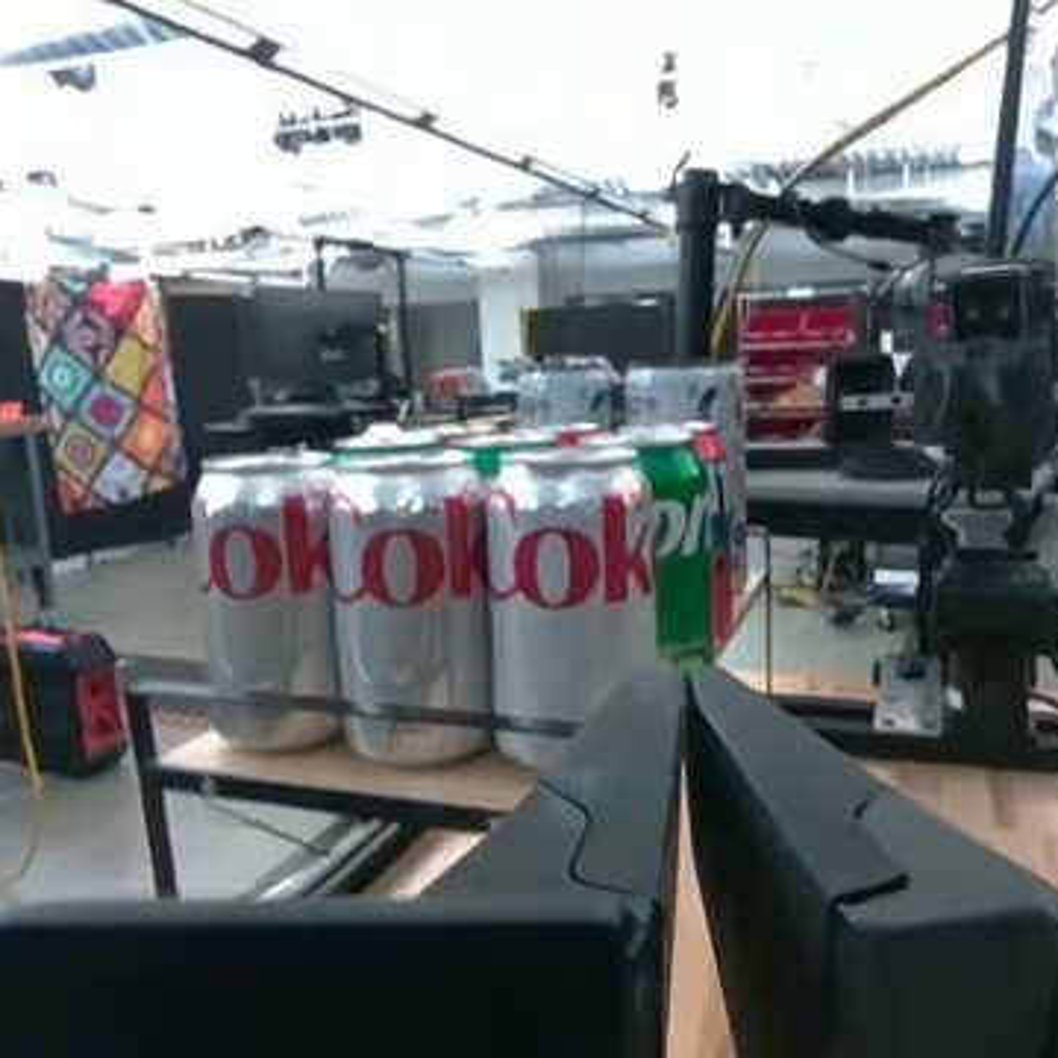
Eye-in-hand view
Would a 20 mm slot accommodate the silver can located at (x=404, y=501) widthwise? Return a boolean.
False
Okay, the silver can located at (x=404, y=501) versus the green can located at (x=674, y=468): which one's closer to the camera?
The silver can, it seems.
The silver can located at (x=404, y=501) length?
Roughly 120 mm at its longest.
